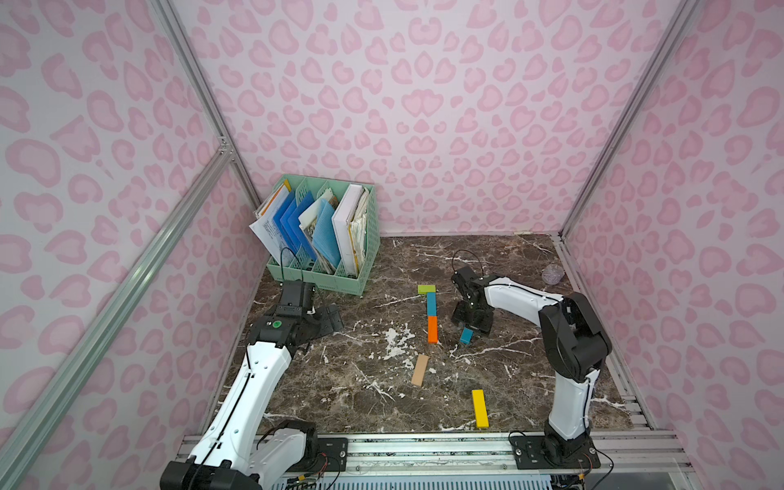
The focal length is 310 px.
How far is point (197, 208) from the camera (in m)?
0.786
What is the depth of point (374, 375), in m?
0.880
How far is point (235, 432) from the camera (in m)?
0.414
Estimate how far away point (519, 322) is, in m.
0.983
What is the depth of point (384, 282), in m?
1.091
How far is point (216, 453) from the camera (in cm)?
39.6
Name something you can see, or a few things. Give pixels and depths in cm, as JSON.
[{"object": "yellow building block", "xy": [479, 401], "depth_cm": 82.3}, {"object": "orange building block", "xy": [432, 320], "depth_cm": 97.8}, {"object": "blue folders", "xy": [288, 213], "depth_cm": 98.9}, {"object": "green plastic file basket", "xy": [318, 231], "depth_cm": 91.8}, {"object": "white booklets stack", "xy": [348, 217], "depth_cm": 90.7}, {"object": "clear plastic cup", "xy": [551, 275], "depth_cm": 104.7}]
